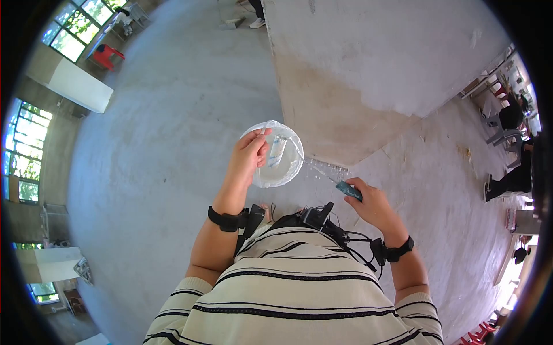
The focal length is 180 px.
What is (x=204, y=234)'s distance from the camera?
1.034ft

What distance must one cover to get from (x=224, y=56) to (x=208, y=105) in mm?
601

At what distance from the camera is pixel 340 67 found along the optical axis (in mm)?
374

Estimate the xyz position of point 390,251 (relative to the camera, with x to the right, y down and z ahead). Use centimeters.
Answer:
(25.1, 16.3, 30.1)

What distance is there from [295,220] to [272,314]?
304mm

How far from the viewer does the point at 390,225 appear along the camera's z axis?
297 millimetres

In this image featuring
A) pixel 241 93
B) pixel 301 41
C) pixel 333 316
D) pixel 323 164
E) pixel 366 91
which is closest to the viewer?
pixel 333 316

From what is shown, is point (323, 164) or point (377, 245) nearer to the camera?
point (377, 245)

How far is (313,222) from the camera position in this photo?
16.83 inches

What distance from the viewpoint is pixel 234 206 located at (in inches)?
12.54

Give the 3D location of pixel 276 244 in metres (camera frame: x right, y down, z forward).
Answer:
(0.001, 0.140, 0.345)

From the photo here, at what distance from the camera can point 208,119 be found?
1.602 meters

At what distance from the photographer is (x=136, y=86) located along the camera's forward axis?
1.596 meters

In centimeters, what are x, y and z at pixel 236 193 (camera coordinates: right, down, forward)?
(-7.0, 3.1, 31.2)

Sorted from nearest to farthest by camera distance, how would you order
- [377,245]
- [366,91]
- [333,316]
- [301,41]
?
[333,316], [301,41], [377,245], [366,91]

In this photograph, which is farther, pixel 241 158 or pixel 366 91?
pixel 366 91

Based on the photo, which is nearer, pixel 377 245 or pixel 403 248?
pixel 403 248

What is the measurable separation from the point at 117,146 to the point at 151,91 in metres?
0.873

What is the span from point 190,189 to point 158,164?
51.2 cm

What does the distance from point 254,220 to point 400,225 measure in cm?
30.5

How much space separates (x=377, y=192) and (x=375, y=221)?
6.3cm

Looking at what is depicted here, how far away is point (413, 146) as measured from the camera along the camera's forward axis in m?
1.311

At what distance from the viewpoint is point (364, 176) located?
1.363 metres
